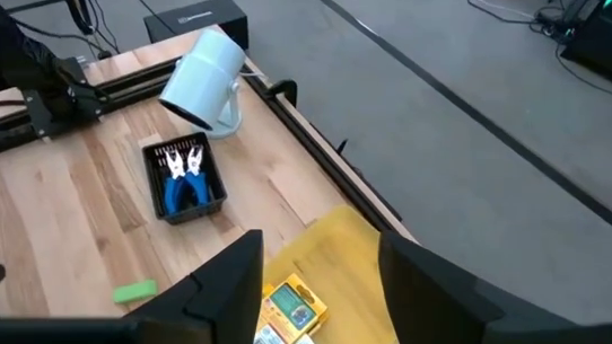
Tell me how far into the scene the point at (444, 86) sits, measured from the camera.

7.3 feet

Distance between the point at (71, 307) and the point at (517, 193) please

6.1 feet

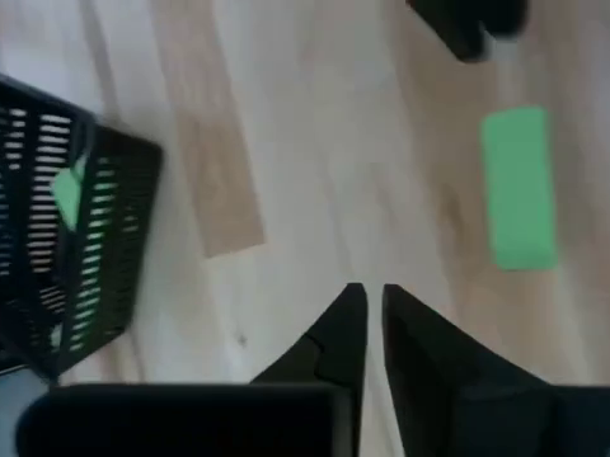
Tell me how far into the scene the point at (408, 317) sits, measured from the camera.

0.3 feet

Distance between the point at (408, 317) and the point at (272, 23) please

0.6 feet

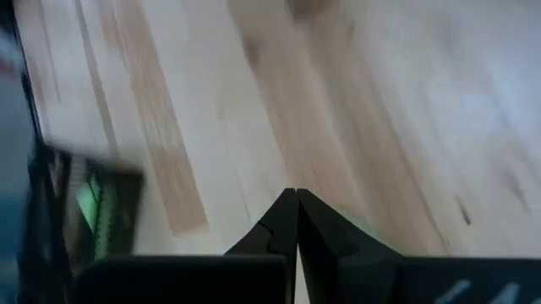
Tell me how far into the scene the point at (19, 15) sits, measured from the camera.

1.3 feet

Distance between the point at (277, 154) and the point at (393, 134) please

0.3 feet

